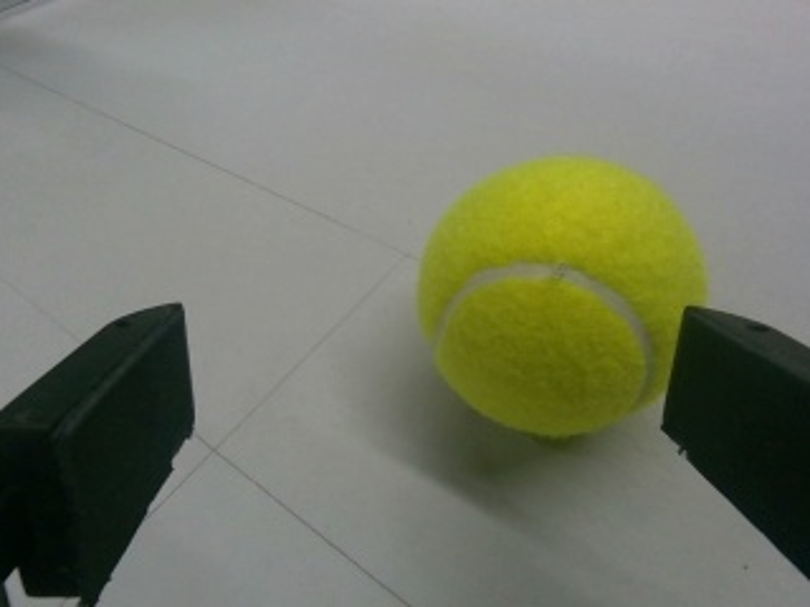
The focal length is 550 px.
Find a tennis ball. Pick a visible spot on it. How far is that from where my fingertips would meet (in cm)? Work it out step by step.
Where the fingertips would meet: pixel (419, 335), depth ≈ 11.2 cm
Tennis ball: pixel (560, 279), depth ≈ 11.0 cm
Forward = object depth - fingertip depth = 11.0 - 11.2 = -0.2 cm
Right of the fingertips ≈ 2.8 cm
Down from the fingertips ≈ -1.1 cm
Straight-line distance = sqrt(forward^2 + right^2 + down^2) = sqrt((-0.2)^2 + 2.8^2 + (-1.1)^2) = 3.0 cm
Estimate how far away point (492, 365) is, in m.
0.118
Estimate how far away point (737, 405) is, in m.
0.077
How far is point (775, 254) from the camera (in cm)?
18.8
